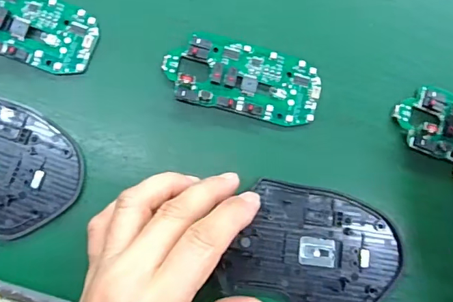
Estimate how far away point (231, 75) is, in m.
0.27
